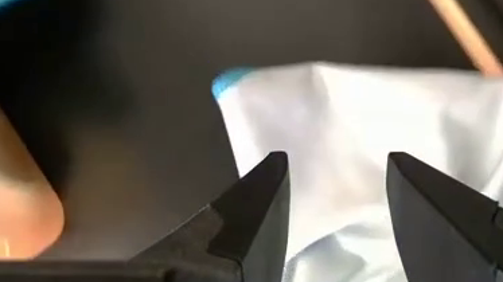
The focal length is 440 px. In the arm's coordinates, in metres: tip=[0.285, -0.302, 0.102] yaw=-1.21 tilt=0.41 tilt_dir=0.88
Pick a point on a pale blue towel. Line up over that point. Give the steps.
Pale blue towel: pixel (335, 265)
Spot straight below the gripper: (363, 138)
Gap right in the image: about -0.011 m
Gap up in the image: about -0.056 m
Image right, in the arm's axes = (cos(yaw), sin(yaw)) = (cos(-1.21), sin(-1.21)) = (0.353, -0.936)
Image up, in the arm's axes = (-sin(yaw), cos(yaw)) = (0.936, 0.353)
Move = gap right * image right + gap up * image up = -0.011 * (0.353, -0.936) + (-0.056) * (0.936, 0.353) = (-0.056, -0.009) m
New position = tip + move = (0.285, -0.302) + (-0.056, -0.009) = (0.229, -0.311) m
Distance to move = sqrt((-0.056)^2 + (-0.009)^2) = 0.057 m
Lined up before the move (within 0.02 m)? 0.057 >= 0.02, so no
